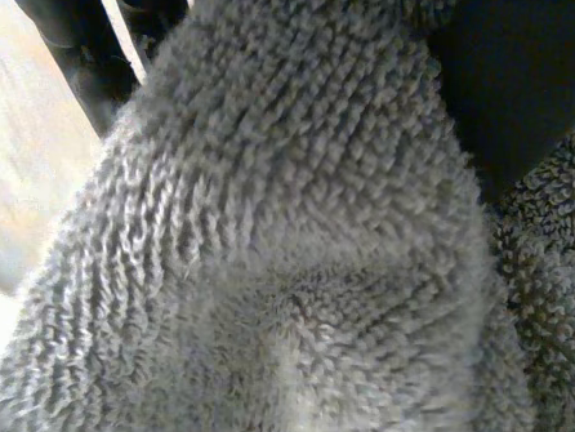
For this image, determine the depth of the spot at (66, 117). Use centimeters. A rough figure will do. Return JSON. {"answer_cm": 49}
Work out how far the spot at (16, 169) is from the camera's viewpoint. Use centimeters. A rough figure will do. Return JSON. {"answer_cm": 50}
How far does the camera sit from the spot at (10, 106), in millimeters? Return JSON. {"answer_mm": 493}
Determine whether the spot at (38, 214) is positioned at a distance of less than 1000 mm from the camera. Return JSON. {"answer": true}
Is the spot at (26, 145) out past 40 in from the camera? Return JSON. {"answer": false}
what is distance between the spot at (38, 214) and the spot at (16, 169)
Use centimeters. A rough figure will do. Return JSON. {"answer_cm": 5}
